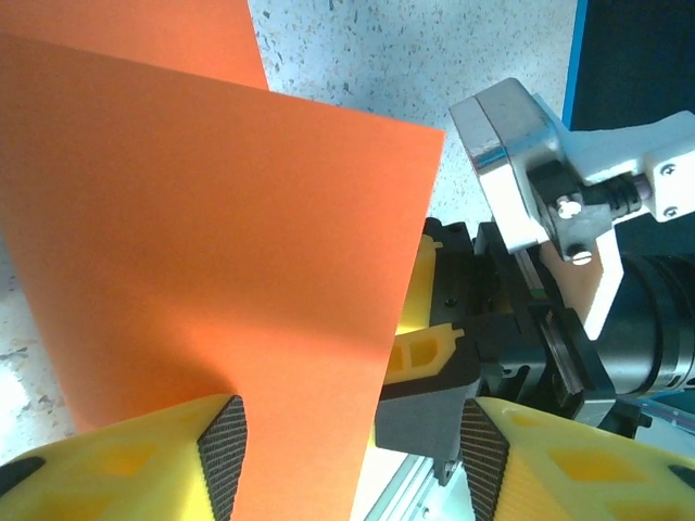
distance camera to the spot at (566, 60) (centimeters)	44.7
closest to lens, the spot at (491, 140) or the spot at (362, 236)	spot at (362, 236)
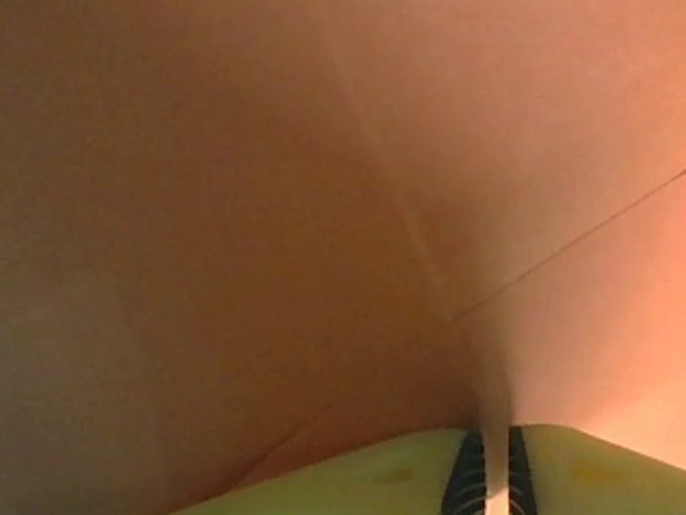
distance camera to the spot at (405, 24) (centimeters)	6.9
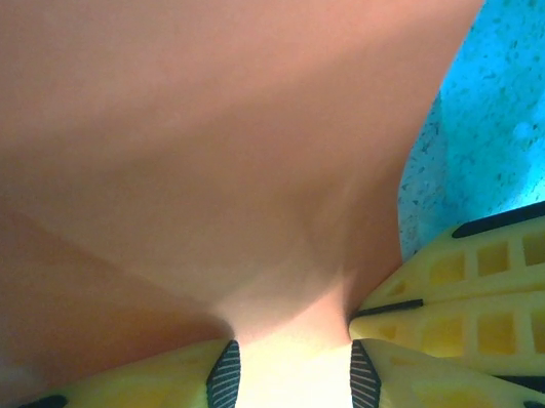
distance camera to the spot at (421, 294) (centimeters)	10.3
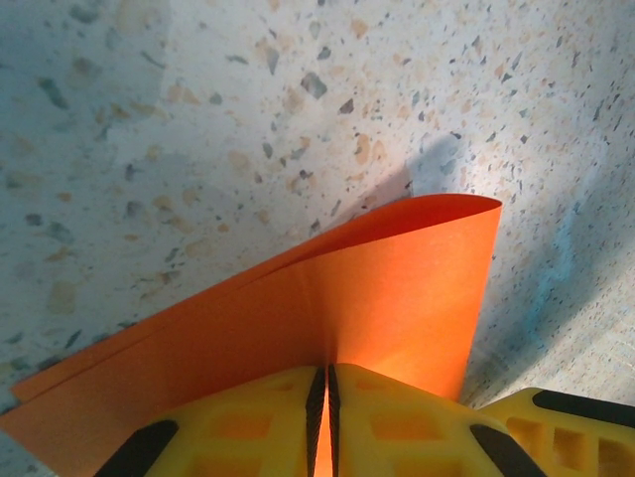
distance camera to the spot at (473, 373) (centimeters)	14.0
